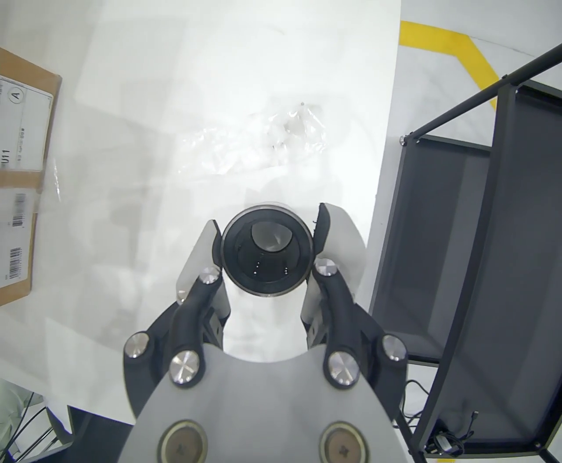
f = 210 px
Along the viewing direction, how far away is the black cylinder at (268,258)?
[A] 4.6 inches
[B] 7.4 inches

[A] 4.6 inches

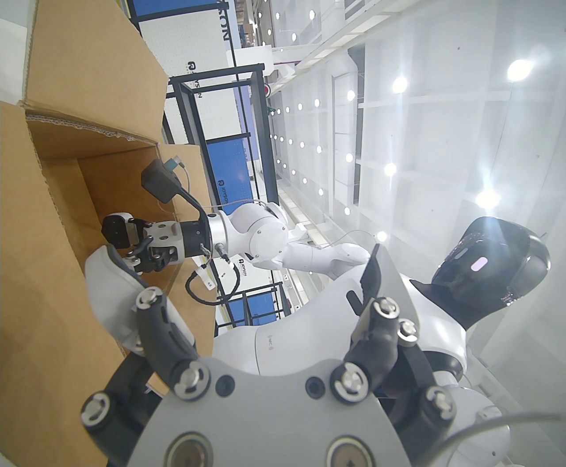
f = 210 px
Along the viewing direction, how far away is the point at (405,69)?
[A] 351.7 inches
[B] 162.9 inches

[B] 162.9 inches

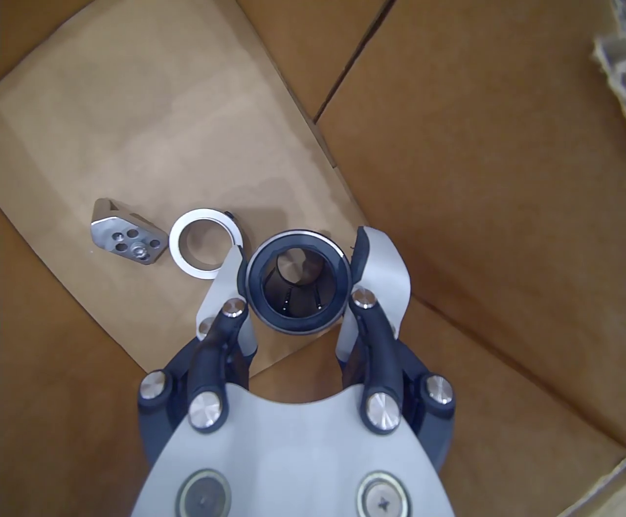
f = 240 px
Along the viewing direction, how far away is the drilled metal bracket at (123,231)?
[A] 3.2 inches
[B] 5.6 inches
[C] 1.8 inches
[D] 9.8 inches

[B] 5.6 inches

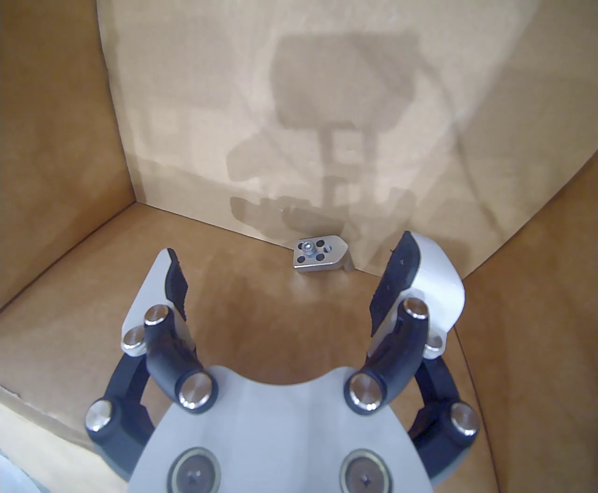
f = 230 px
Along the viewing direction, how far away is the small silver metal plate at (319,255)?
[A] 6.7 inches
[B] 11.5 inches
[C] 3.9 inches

[A] 6.7 inches

